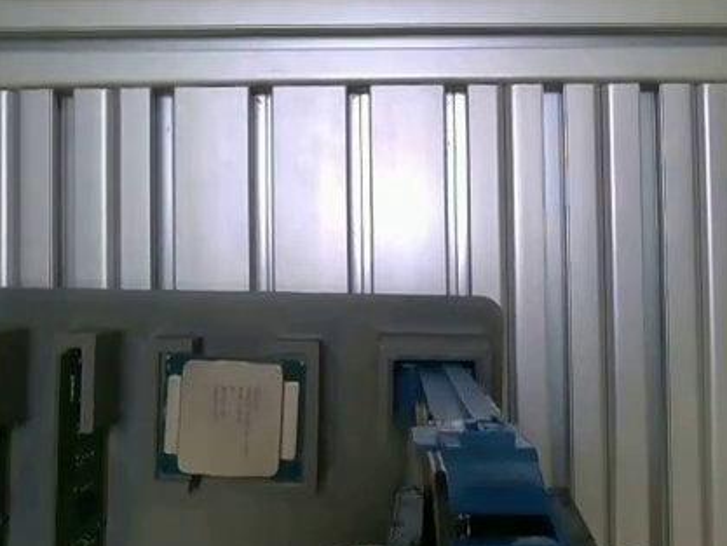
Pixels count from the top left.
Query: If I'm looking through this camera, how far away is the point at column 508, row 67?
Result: 0.270m
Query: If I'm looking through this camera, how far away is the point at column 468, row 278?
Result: 0.273m
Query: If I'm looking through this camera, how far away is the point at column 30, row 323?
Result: 0.271m
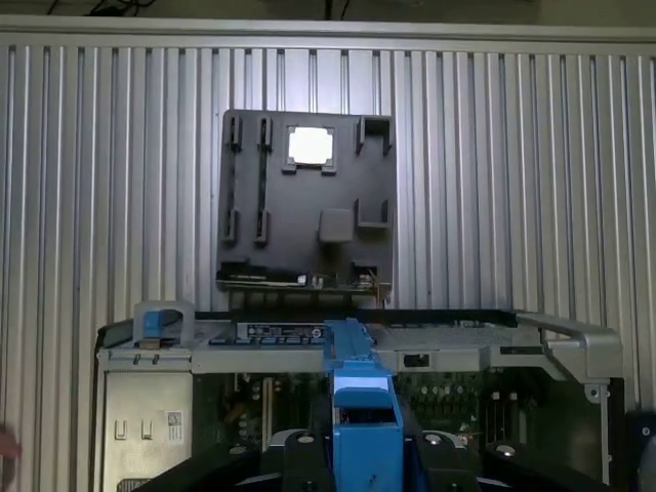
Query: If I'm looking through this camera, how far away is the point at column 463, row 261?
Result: 0.488m
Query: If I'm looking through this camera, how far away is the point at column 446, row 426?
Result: 0.460m
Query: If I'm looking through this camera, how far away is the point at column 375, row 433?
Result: 0.102m
